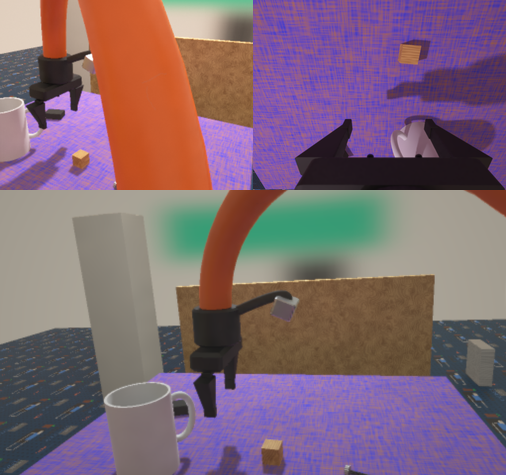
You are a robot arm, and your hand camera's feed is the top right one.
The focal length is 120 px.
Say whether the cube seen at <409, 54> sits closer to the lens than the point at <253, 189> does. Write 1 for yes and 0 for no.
1

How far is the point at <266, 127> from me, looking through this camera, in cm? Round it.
24

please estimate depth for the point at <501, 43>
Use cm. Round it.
18

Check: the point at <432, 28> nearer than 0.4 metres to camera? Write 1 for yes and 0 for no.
1

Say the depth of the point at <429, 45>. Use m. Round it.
0.18

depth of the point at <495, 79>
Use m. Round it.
0.20

